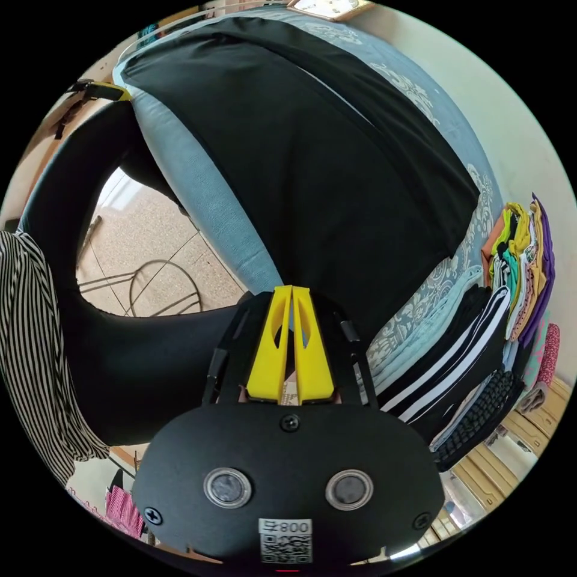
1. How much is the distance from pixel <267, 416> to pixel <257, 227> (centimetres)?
23.0 centimetres
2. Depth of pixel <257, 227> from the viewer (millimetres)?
228 millimetres
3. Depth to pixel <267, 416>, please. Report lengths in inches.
1.8 inches
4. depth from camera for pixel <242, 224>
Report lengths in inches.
8.9 inches
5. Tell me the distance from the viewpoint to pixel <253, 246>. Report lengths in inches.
8.9 inches
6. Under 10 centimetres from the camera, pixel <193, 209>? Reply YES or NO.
NO
